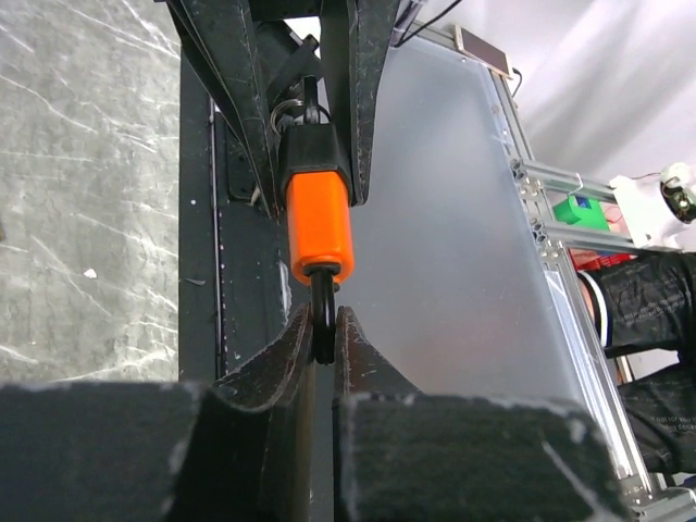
### Depth to pixel (549, 39), please.
91.4 cm

### Please report the distance between the lens and pixel (34, 360).
32.5 cm

### Estimate how far from the lens pixel (493, 232) is.
64.4 cm

### From the camera, how far is pixel (313, 152)?
12.9 cm

### Of pixel (39, 152) and pixel (597, 225), which one is farther from the camera?
pixel (597, 225)

### Find the distance between pixel (177, 227) and the camera.
41.9 cm

### Kindly provide the distance between pixel (177, 227) and pixel (549, 39).
90.4 cm

